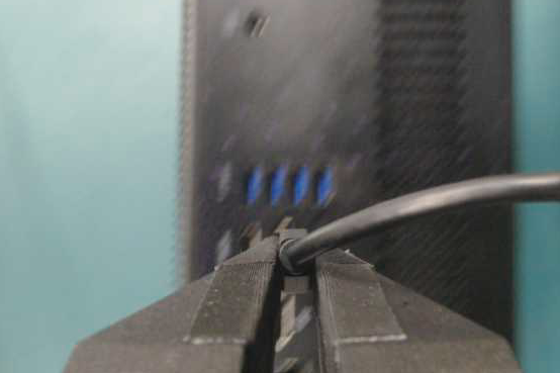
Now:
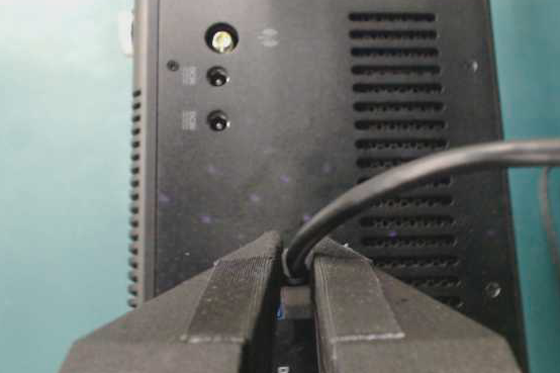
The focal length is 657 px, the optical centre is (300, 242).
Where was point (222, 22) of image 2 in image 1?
out of view
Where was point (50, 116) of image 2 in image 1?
[110, 48]
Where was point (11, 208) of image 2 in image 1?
[76, 132]
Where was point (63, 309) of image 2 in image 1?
[121, 223]
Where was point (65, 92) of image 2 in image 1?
[123, 26]
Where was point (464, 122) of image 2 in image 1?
[462, 55]
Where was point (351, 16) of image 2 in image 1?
out of view
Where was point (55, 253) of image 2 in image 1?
[114, 173]
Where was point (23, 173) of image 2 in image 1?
[87, 100]
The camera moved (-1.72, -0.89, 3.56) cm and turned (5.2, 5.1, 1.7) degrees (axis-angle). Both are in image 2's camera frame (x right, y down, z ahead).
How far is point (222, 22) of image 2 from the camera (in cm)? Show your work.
Match in image 1: out of view, so can't triangulate
Estimated depth ≈ 20.6 cm
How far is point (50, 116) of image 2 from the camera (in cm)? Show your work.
Match in image 1: (110, 48)
Lens distortion: small
Corrected for the turn = (110, 48) rotated by (-5.2, -5.1, -1.7) degrees = (45, 113)
Parallax in x = 45 - 50 = -5 px, too small to triangulate
Estimated depth ≈ 38.2 cm
